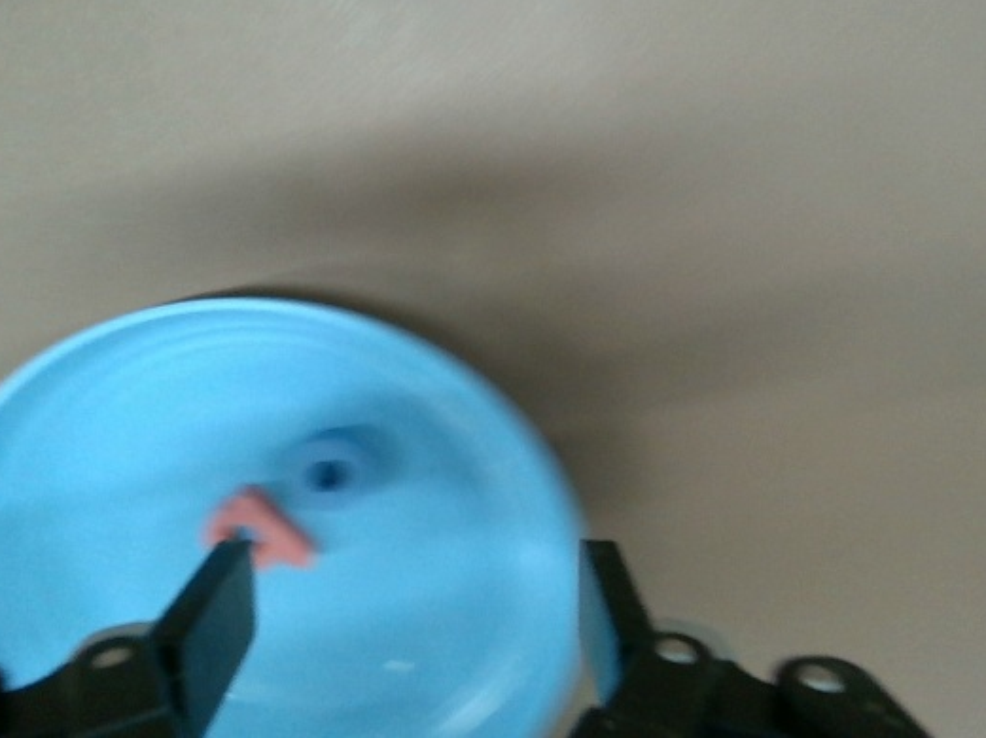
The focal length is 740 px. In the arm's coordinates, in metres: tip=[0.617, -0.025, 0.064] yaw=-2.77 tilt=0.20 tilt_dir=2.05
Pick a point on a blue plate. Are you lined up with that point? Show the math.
Blue plate: pixel (426, 625)
Where the gripper would land: (425, 436)
Error right in the image: about -0.003 m
Error up in the image: about -0.070 m
Image right, in the arm's axes = (cos(yaw), sin(yaw)) = (cos(-2.77), sin(-2.77)) = (-0.932, -0.363)
Image up, in the arm's axes = (-sin(yaw), cos(yaw)) = (0.363, -0.932)
Move = error right * image right + error up * image up = -0.003 * (-0.932, -0.363) + (-0.070) * (0.363, -0.932) = (-0.023, 0.066) m
Target = tip + move = (0.617, -0.025) + (-0.023, 0.066) = (0.594, 0.041) m
Length of the move = sqrt((-0.023)^2 + 0.066^2) = 0.070 m
Lined up (within 0.02 m)? 0.070 >= 0.02, so no
